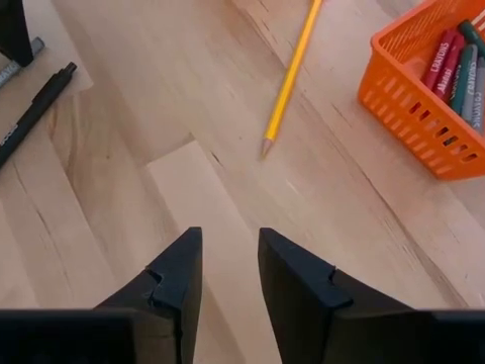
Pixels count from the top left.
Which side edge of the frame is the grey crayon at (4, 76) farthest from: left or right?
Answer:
right
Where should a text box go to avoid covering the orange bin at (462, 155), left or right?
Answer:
left
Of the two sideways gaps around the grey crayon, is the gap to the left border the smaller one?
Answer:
yes
